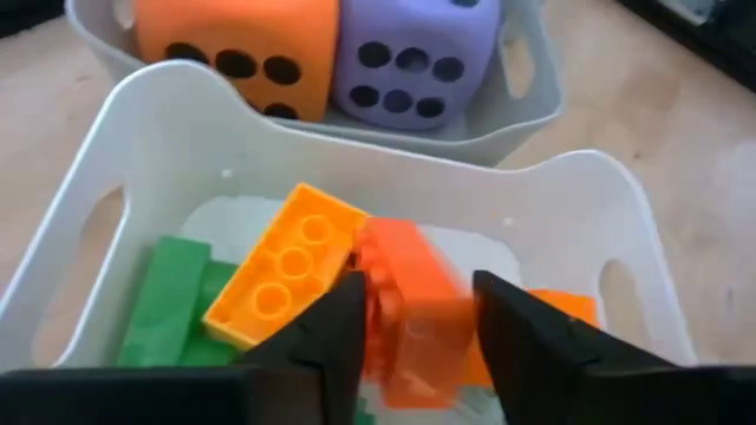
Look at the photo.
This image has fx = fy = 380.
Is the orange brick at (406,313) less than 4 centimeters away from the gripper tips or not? Yes
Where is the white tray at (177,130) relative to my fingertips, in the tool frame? Left 8.6 centimeters, up 3.7 centimeters and forward 4.7 centimeters
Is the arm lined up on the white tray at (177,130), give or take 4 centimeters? No
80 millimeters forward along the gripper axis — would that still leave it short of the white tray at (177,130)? No
